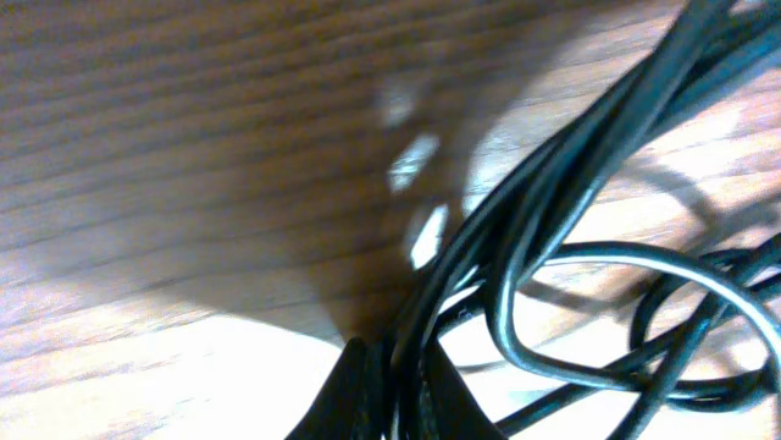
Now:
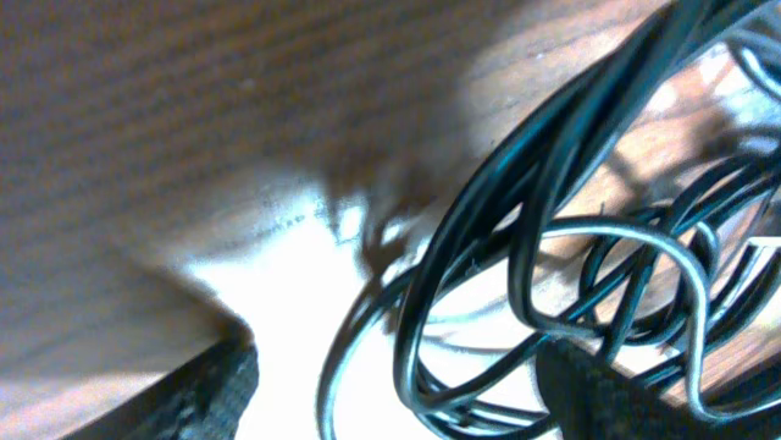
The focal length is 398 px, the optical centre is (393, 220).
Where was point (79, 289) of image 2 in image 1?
[207, 230]
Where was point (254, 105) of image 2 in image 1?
[422, 70]
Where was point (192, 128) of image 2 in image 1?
[357, 84]
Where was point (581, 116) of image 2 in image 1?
moved
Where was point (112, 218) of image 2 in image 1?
[257, 164]
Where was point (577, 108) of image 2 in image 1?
moved
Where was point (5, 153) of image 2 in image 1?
[183, 81]
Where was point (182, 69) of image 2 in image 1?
[365, 19]
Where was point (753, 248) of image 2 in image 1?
out of view
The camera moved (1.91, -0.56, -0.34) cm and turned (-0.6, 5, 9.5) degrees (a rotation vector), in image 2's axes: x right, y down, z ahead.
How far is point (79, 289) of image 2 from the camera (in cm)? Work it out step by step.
Match in image 1: (207, 230)
Lens distortion: small
With the camera's turn undone = (207, 230) rotated by (0.6, -5, -9.5) degrees = (167, 261)
Parallax in x = 167 - 79 = 88 px
Pixels from centre = 167 - 393 = -226 px
Depth = (focal length × move right - pixels from centre × move ahead) / parallax = (398 × 1.91 - (-226) × (-0.34)) / 88 = (760.18 - 76.84) / 88 = 683.34 / 88 = 7.8 cm
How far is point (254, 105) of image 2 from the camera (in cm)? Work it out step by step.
Match in image 1: (422, 70)
Lens distortion: small
With the camera's turn undone = (422, 70) rotated by (0.6, -5, -9.5) degrees = (362, 65)
Parallax in x = 362 - 254 = 108 px
Pixels from centre = 362 - 393 = -31 px
Depth = (focal length × move right - pixels from centre × move ahead) / parallax = (398 × 1.91 - (-31) × (-0.34)) / 108 = (760.18 - 10.54) / 108 = 749.64 / 108 = 6.9 cm
